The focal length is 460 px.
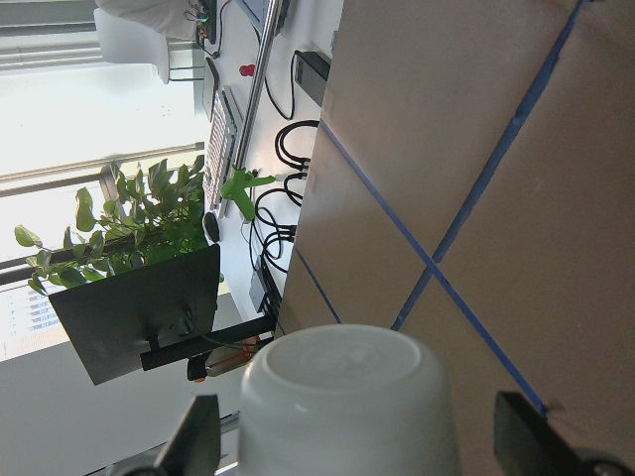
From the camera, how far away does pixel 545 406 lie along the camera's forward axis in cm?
36.5

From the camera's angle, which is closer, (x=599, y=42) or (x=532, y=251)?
(x=599, y=42)

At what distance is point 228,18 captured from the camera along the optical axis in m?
0.946

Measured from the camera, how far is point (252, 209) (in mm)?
968

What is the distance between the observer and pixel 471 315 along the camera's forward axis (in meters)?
0.414

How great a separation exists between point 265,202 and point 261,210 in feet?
0.124

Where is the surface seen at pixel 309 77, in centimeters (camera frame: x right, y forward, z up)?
(-1.5, 66.5, 23.1)

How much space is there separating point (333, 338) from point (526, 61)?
10.14 inches

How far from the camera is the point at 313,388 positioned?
122mm

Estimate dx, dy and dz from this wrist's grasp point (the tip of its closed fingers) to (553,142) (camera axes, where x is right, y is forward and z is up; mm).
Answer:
(142, 143, 121)

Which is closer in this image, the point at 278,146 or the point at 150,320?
the point at 278,146

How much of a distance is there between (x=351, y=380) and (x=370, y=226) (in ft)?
1.354

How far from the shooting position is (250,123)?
0.788 m

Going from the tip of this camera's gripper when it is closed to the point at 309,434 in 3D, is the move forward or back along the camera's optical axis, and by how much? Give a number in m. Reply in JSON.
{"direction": "back", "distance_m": 0.041}

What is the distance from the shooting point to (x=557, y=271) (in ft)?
1.065

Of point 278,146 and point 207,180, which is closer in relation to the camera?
point 278,146

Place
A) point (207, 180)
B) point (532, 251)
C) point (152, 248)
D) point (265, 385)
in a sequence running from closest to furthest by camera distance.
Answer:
point (265, 385), point (532, 251), point (207, 180), point (152, 248)

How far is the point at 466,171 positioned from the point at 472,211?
34 millimetres

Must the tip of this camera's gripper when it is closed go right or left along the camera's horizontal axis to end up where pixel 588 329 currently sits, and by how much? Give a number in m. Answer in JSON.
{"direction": "right", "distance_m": 0.172}

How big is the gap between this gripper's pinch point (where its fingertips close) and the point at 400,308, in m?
0.365

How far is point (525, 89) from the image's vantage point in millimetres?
312

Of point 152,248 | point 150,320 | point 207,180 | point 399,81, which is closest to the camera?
point 399,81

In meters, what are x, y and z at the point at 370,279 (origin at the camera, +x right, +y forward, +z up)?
(0.062, 0.558, -0.050)

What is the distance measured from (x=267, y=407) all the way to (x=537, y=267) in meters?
0.274

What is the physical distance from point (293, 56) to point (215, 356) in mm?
869

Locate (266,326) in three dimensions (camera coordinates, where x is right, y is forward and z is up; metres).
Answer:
(-0.129, 1.119, -0.215)

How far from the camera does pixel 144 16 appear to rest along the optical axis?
131.9 cm
